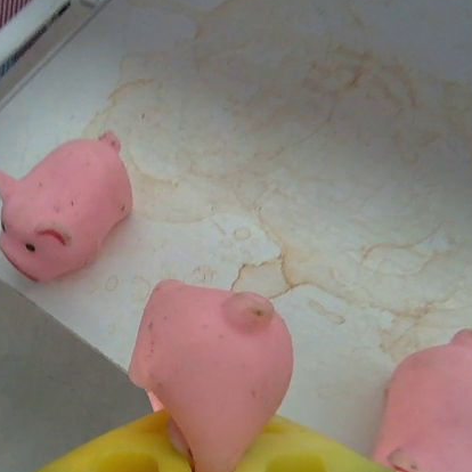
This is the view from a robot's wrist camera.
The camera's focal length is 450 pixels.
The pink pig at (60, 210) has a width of 4 cm.
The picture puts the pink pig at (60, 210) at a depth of 13 cm.
